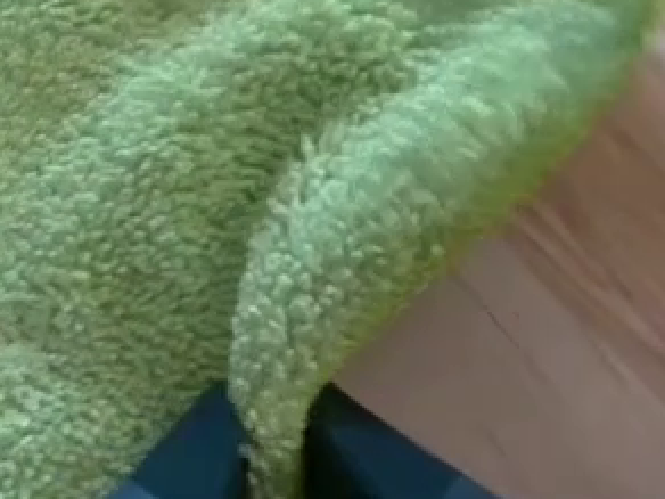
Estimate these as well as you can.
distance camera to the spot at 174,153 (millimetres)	112
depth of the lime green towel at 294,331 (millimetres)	105
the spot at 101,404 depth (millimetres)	109
